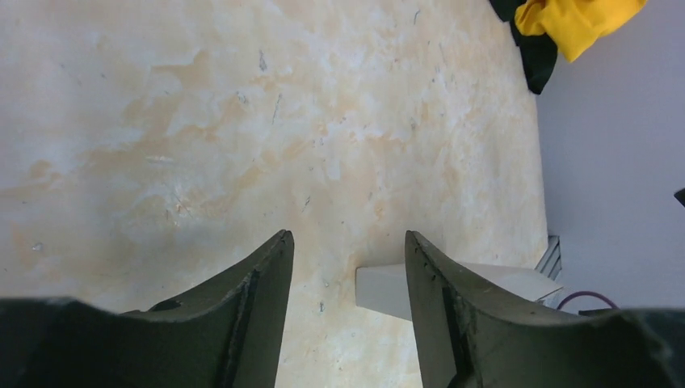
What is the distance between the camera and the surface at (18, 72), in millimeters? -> I'd say 113 millimeters.
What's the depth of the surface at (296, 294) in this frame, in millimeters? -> It's 199 millimeters away.
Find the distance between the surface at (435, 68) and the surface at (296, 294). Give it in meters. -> approx 0.252 meters
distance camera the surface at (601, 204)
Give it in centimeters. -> About 65.6 centimeters from the camera.
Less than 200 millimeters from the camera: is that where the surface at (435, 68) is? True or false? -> False
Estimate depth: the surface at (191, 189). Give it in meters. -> The depth is 0.155 meters.
